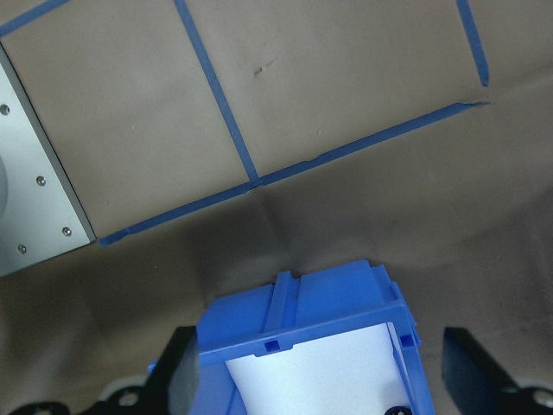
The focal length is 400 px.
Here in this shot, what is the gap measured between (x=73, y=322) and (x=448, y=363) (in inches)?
17.62

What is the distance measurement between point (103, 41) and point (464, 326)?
0.466 meters

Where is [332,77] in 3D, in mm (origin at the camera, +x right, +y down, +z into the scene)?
(49, -124, 379)

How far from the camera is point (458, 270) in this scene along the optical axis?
1.328 ft

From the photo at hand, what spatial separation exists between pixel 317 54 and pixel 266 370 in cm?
32.6

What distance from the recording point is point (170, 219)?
0.425 m

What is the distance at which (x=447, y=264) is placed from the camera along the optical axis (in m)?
0.405

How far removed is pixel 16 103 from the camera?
40.6 cm

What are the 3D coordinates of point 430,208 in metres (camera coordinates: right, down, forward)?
(0.149, 0.001, 0.395)

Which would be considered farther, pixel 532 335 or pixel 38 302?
pixel 38 302

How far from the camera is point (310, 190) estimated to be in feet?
1.323

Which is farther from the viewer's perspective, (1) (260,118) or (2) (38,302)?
(2) (38,302)

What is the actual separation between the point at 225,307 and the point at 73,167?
0.219 meters

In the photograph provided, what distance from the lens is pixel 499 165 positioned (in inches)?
14.97

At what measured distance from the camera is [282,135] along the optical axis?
15.54 inches

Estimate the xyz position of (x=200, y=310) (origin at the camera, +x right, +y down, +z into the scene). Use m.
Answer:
(-0.088, 0.114, 0.442)

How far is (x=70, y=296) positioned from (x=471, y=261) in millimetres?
437

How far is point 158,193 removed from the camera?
0.420 meters

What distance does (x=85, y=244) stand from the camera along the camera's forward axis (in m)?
0.431

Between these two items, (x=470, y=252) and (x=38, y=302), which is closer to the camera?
(x=470, y=252)

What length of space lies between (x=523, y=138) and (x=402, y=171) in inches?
4.46
